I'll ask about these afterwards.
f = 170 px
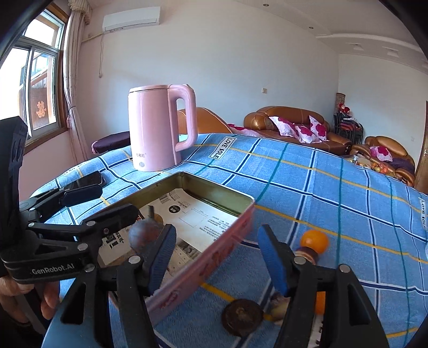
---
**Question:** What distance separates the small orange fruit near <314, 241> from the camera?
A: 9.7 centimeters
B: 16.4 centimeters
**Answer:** B

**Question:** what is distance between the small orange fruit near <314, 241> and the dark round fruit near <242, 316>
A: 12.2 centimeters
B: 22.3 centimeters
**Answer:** A

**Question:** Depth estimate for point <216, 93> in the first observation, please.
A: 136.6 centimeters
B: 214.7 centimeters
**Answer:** B

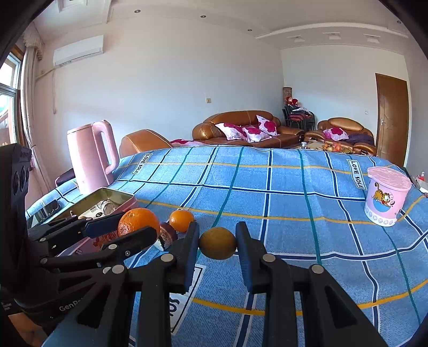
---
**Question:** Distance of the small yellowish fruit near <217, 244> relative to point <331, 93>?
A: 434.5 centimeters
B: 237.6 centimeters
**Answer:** A

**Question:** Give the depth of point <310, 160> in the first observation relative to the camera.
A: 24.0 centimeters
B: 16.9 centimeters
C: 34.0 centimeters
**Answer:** C

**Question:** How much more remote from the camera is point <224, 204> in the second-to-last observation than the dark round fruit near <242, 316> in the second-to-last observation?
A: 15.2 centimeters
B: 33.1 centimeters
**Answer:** A

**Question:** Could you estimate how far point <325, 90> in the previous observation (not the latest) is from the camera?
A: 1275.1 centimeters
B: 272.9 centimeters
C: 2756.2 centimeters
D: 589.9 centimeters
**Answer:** B

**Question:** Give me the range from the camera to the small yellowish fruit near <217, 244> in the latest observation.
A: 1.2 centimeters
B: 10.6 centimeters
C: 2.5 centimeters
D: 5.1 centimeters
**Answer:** B

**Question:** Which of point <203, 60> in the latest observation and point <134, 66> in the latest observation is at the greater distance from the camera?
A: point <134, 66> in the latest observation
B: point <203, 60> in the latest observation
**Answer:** B

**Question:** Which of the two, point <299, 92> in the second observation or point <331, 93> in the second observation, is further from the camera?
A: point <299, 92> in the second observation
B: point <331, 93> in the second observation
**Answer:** A

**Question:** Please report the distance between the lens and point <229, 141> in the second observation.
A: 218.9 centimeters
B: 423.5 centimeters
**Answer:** A

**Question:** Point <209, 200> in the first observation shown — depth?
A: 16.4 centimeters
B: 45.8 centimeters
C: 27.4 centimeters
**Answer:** C

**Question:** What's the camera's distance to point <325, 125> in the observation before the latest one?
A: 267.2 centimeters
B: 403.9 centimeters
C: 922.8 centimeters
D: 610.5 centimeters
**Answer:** A

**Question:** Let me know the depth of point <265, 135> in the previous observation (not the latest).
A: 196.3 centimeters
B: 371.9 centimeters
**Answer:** A

